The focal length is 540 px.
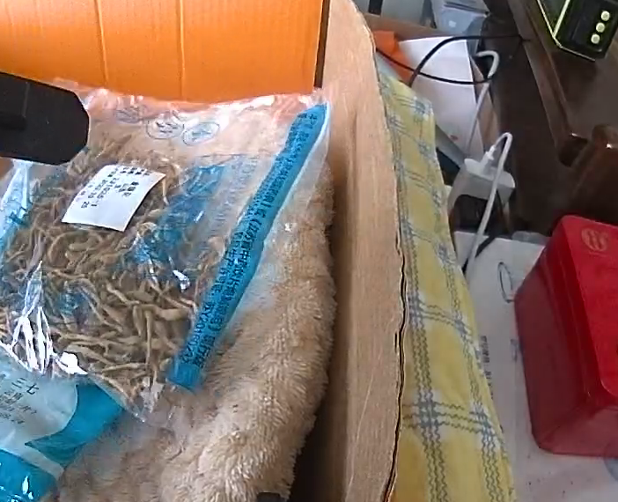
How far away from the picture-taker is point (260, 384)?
127 millimetres

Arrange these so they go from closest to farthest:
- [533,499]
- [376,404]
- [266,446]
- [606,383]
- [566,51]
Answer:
[376,404] → [266,446] → [606,383] → [533,499] → [566,51]

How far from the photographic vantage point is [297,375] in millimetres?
131

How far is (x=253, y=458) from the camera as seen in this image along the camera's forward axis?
0.376 feet

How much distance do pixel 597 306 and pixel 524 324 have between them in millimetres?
70

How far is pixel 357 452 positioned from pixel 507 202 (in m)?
0.428

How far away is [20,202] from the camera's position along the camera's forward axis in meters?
0.170

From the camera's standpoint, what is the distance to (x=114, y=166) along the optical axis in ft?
0.596

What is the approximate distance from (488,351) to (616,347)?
91mm

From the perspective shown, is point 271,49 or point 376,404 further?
point 271,49

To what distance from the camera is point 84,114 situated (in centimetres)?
12.0

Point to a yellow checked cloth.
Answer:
(441, 313)

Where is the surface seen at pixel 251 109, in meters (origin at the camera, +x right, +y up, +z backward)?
(-0.022, 0.055, -0.204)

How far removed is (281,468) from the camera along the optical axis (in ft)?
0.385

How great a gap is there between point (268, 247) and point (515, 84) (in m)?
0.510

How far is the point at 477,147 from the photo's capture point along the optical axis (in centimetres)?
61.6

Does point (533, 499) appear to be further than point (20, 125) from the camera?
Yes

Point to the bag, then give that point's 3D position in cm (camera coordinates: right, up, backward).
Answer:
[117,262], at (-5.5, -0.2, -15.0)

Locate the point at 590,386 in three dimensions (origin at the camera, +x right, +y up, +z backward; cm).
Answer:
(13.3, -5.8, -22.6)
